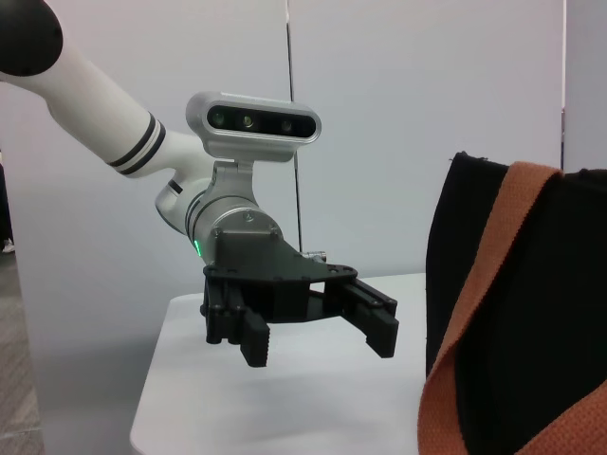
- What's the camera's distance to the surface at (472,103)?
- 862 millimeters
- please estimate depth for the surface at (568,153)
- 886 millimeters
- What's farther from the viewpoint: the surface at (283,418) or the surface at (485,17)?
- The surface at (485,17)
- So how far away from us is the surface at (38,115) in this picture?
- 772 millimeters
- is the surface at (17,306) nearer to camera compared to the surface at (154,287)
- No
